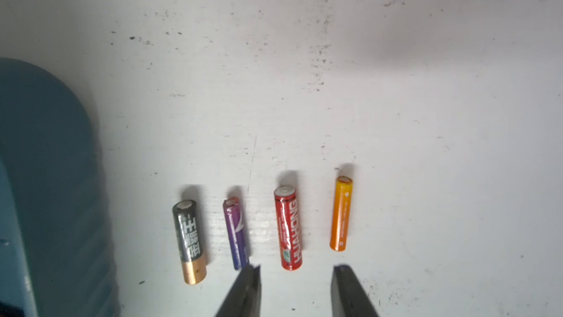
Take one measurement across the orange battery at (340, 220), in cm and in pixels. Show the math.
Actual size ≈ 4.5 cm
Opposite edges: (337, 250), (345, 176)
Apparent size = √((345 - 337)² + (250 - 176)²) = 74 px
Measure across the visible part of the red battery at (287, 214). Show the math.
Actual size ≈ 5.0 cm
Opposite edges: (284, 185), (293, 269)
Apparent size = √((293 - 284)² + (269 - 185)²) = 84 px
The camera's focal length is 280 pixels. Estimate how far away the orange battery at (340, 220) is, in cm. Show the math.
Depth = focal length · actual size / apparent size = 280 · 4.5 / 74 = 17.0 cm
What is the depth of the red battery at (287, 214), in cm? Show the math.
Depth = focal length · actual size / apparent size = 280 · 5.0 / 84 = 16.7 cm
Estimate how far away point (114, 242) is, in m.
0.185
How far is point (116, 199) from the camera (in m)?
0.178
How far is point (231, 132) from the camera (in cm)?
16.7
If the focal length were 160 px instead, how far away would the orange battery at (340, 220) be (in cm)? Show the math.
Depth = focal length · actual size / apparent size = 160 · 4.5 / 74 = 9.7 cm
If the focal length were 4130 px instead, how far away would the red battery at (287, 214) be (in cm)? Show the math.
Depth = focal length · actual size / apparent size = 4130 · 5.0 / 84 = 245.8 cm
